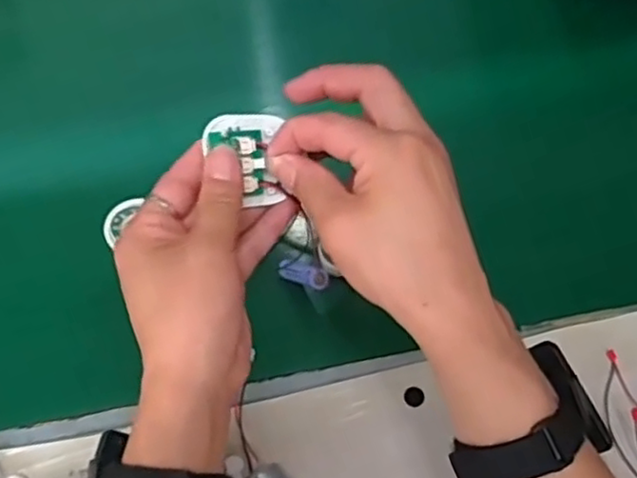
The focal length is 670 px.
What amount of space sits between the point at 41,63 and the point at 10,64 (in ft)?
0.08

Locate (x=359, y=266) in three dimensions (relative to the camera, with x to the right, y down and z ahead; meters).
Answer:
(0.020, 0.016, 0.333)

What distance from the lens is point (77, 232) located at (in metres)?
0.62

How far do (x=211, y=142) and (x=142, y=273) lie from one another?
82 millimetres

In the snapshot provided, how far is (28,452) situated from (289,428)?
16.9cm

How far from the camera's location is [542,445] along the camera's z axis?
0.32m

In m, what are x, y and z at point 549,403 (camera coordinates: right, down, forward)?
(0.115, 0.083, 0.325)

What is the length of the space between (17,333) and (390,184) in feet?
1.30

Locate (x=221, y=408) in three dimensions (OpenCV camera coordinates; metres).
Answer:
(-0.049, 0.088, 0.334)

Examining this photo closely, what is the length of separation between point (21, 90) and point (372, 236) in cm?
42.0

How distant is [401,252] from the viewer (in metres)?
0.33

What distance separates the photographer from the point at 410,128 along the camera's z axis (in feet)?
1.17

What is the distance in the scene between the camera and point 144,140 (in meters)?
0.66

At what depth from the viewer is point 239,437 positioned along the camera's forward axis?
0.42 metres

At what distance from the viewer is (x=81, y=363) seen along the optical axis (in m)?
0.59

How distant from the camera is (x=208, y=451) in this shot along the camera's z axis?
1.050ft

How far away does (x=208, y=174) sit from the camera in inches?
14.58
